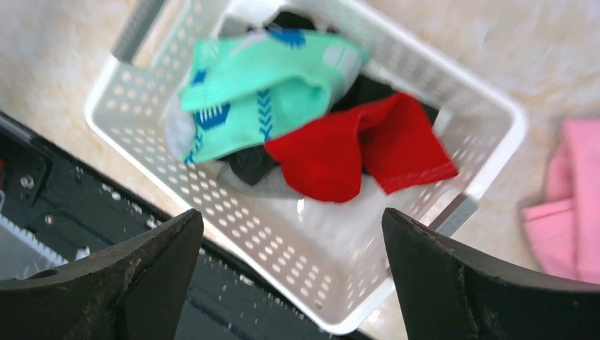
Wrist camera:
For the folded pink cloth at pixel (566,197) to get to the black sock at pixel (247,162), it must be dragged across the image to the left.
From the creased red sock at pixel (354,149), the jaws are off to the left as seen in the photo.
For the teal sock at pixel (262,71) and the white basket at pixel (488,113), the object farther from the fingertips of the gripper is the white basket.
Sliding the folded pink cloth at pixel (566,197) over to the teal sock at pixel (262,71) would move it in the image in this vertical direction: up.
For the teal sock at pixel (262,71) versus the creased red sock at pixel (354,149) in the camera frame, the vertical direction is up.
